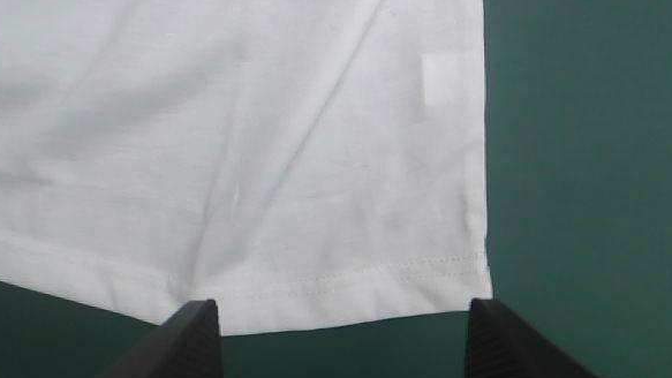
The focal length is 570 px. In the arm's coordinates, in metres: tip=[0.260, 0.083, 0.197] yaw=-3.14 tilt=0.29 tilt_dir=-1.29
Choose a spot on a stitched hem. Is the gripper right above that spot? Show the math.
Stitched hem: at (346, 276)
Going straight down, the gripper lands at: (357, 246)
Gap right in the picture ≈ -0.004 m
Gap up in the picture ≈ -0.013 m
Picture right, in the arm's axes = (cos(yaw), sin(yaw)) = (cos(-3.14), sin(-3.14)) = (-1.000, -0.002)
Picture up, in the arm's axes = (-sin(yaw), cos(yaw)) = (0.002, -1.000)
Move = gap right × picture right + gap up × picture up = -0.004 × (-1.000, -0.002) + (-0.013) × (0.002, -1.000) = (0.004, 0.013) m
New position = tip + move = (0.260, 0.083) + (0.004, 0.013) = (0.264, 0.096) m
Distance to move = √(0.004² + 0.013²) = 0.014 m
Lined up (within 0.02 m)? 0.014 < 0.02, so yes
